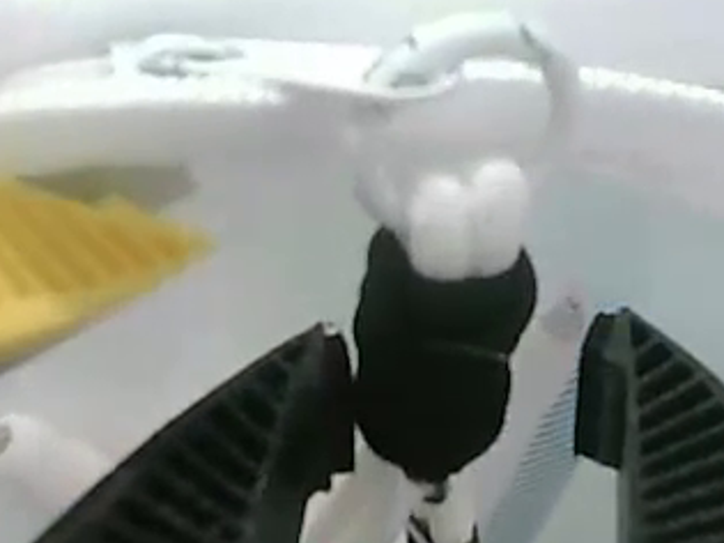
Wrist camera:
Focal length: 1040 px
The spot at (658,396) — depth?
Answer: 113 mm
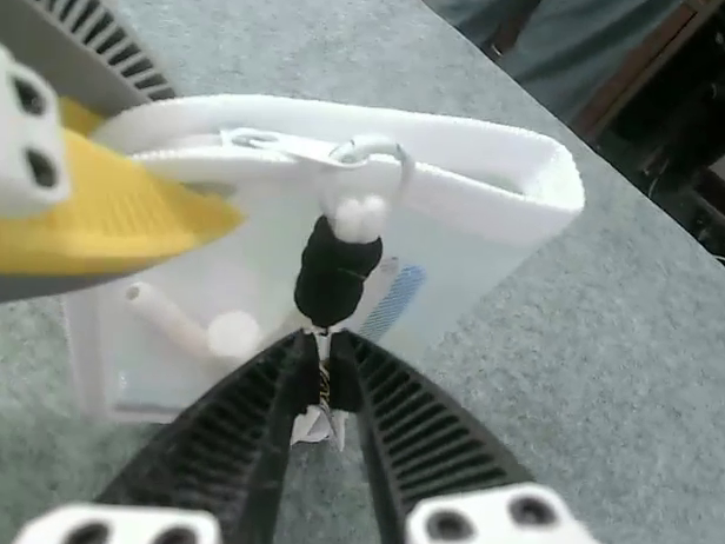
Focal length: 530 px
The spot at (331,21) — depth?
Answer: 452 mm
